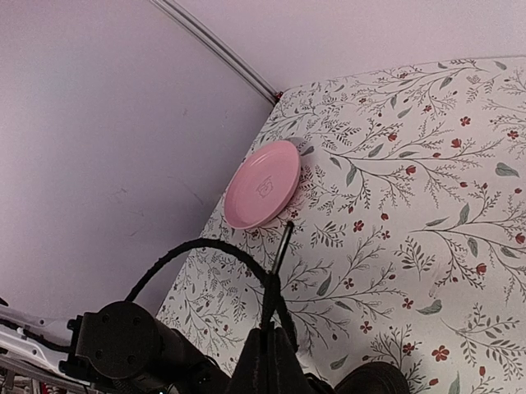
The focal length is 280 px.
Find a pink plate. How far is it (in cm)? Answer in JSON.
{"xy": [264, 184], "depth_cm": 56.0}
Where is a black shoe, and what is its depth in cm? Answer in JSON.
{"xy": [373, 377], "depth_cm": 20.3}
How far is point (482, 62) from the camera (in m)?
0.313
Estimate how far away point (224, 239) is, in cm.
57.0
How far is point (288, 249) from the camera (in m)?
0.429
